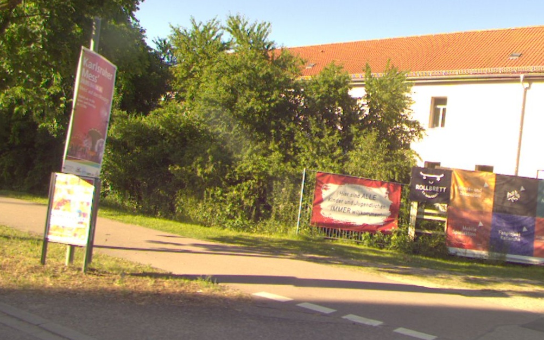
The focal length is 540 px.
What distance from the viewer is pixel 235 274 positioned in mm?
8812

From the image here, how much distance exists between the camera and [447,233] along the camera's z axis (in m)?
15.3

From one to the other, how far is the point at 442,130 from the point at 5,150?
20.4 meters

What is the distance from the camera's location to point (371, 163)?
52.4ft

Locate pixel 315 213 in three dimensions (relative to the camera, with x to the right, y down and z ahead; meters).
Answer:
(1.24, 1.17, 15.13)

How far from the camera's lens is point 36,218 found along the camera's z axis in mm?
13539

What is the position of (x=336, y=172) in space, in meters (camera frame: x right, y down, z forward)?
(1.99, 0.09, 16.16)

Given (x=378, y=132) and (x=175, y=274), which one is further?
(x=378, y=132)

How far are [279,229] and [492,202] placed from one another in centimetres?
634

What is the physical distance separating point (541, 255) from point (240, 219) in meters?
8.89

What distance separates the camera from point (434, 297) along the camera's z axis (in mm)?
8465

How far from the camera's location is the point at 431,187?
15.4 m

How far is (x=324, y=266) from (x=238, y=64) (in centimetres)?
949

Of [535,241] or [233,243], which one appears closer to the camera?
[233,243]

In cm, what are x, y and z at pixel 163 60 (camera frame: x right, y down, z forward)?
(-524, -517, 2780)

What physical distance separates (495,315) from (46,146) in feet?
63.9

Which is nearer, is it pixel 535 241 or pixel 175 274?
pixel 175 274

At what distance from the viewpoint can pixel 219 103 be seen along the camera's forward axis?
702 inches

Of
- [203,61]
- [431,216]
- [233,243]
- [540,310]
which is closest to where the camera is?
[540,310]

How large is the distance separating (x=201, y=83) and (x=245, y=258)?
1200cm

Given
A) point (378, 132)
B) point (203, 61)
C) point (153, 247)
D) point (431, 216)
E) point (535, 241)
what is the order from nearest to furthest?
point (153, 247) → point (535, 241) → point (431, 216) → point (378, 132) → point (203, 61)

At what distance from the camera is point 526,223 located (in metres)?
15.0

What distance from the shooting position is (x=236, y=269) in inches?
362
